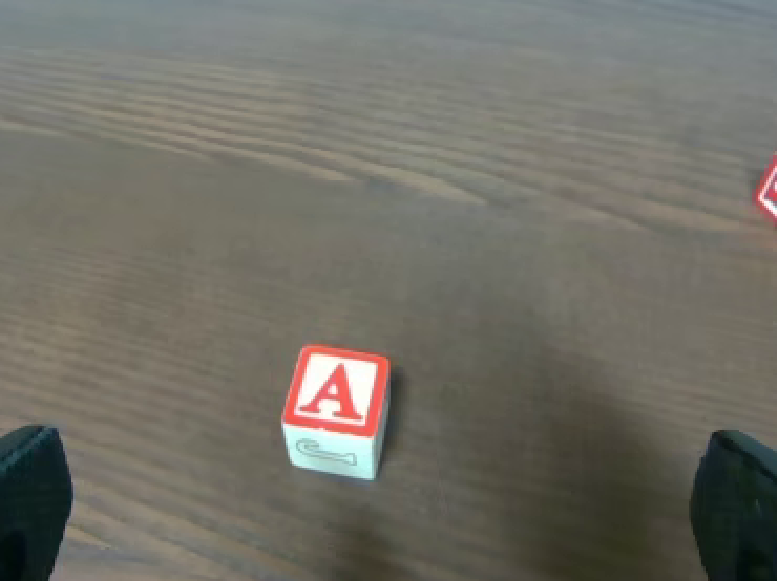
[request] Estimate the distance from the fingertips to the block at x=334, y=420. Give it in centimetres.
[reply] 12.1cm
